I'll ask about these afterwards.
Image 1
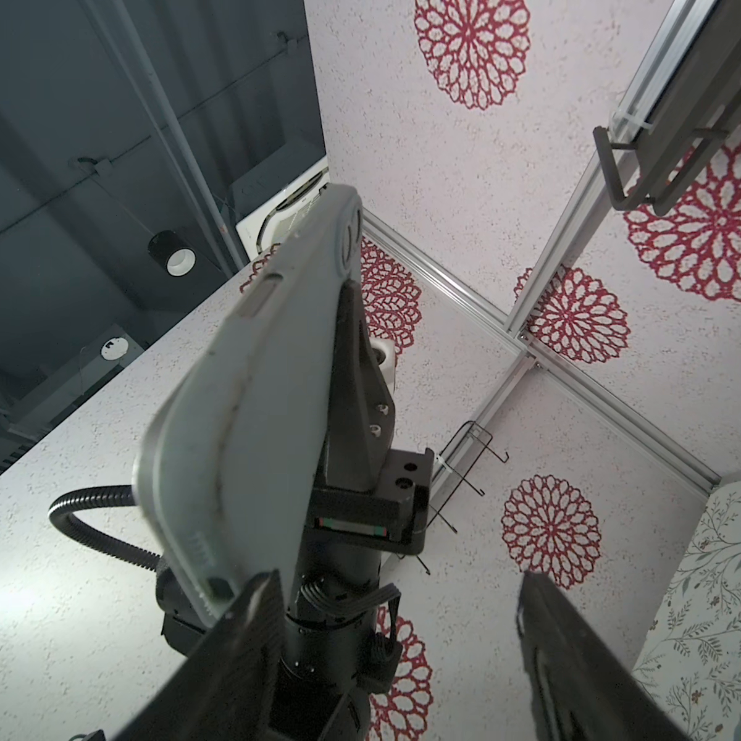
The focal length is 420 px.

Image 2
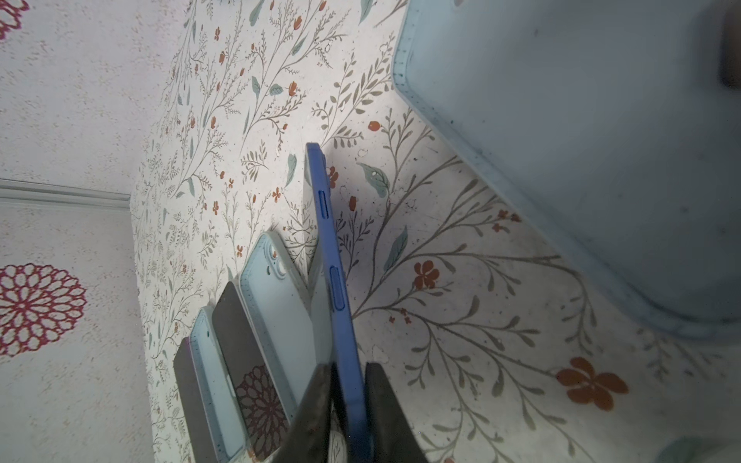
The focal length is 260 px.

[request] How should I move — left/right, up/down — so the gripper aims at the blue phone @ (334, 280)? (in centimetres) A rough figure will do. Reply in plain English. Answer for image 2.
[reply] Translate 0 centimeters to the left and 3 centimeters up.
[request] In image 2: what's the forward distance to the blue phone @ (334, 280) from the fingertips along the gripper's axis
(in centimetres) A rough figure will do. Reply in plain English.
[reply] 2 centimeters or so.
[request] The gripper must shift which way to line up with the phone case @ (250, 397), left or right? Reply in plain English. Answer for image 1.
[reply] The answer is left.
